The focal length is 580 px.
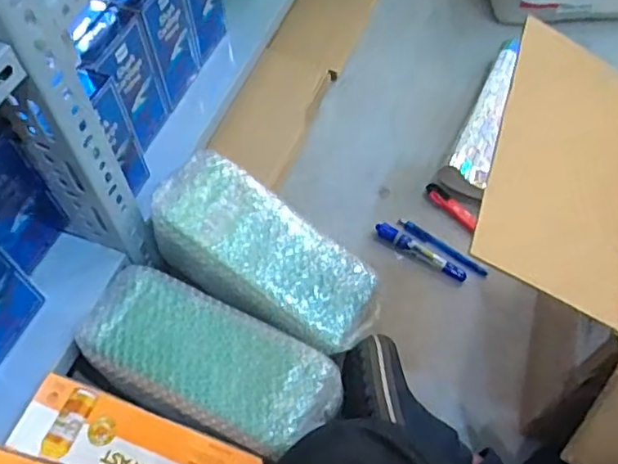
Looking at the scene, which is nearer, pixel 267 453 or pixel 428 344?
pixel 267 453

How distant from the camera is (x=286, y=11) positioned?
2.994 ft

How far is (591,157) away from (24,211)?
0.557 meters

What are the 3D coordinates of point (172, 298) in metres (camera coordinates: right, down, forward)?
(-0.141, 0.068, 0.610)

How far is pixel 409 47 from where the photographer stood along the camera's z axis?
3.587ft

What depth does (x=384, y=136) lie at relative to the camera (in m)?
0.881

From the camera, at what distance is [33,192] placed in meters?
0.611

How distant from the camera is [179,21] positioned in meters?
0.713

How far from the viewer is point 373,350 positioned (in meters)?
0.608

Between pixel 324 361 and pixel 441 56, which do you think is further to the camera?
pixel 441 56

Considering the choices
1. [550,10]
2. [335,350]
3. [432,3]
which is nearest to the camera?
[335,350]

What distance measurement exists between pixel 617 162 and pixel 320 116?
0.491 m

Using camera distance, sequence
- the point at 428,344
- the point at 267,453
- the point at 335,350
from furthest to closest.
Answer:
1. the point at 428,344
2. the point at 335,350
3. the point at 267,453

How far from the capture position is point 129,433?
559 millimetres

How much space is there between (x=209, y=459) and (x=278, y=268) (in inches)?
7.54

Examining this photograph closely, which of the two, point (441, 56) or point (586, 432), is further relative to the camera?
point (441, 56)

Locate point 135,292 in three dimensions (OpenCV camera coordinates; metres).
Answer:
(-0.181, 0.062, 0.617)

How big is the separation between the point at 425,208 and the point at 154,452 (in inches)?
18.78

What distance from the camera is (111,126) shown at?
0.607 m

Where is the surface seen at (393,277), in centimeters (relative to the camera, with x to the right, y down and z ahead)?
(11.1, 5.9, 76.4)

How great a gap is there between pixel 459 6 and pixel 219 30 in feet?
1.636

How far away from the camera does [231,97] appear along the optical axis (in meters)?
0.840

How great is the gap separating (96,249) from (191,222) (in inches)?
5.51
